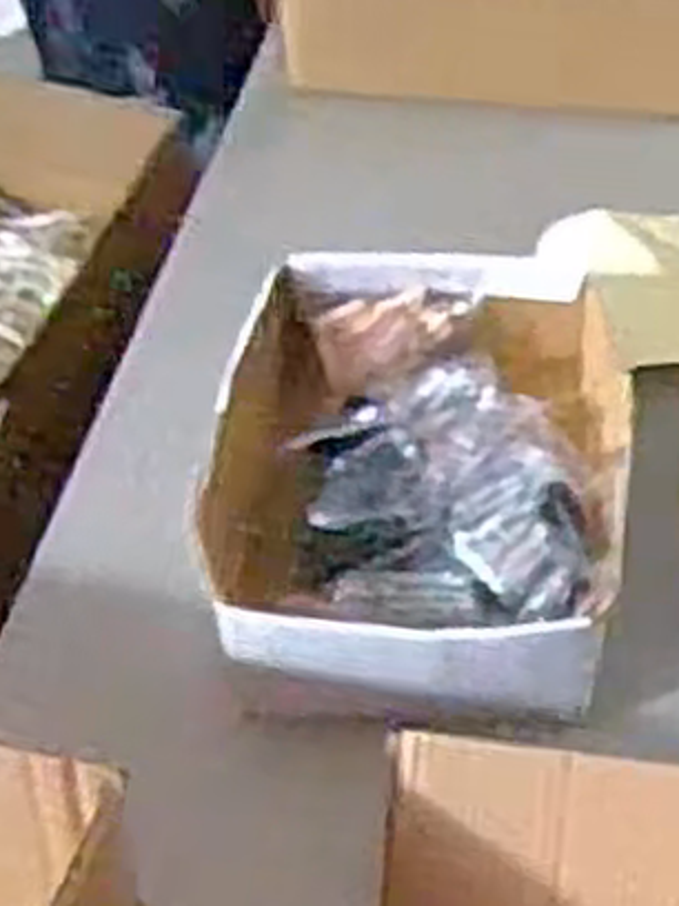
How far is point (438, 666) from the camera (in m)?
0.756
